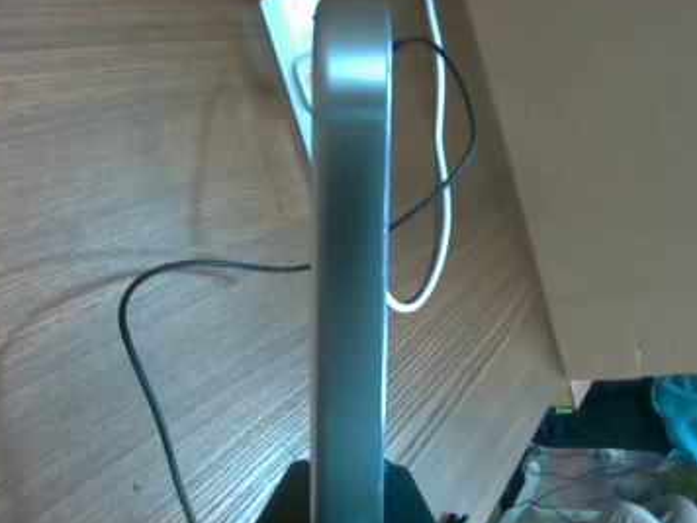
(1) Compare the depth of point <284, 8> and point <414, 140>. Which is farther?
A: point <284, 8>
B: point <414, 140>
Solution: B
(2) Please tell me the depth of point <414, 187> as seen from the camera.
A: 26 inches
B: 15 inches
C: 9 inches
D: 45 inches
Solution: A
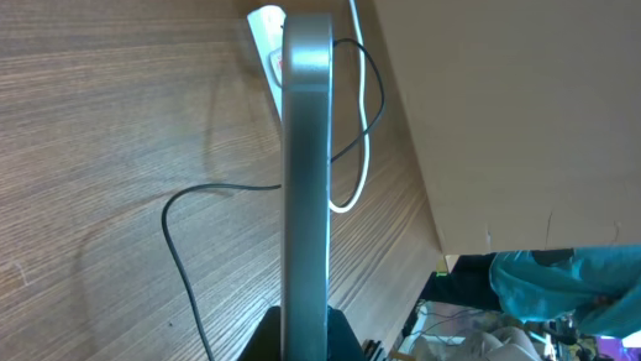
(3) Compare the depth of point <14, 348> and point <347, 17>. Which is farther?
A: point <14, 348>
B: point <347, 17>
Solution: B
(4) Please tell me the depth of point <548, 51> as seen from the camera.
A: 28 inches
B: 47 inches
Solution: A
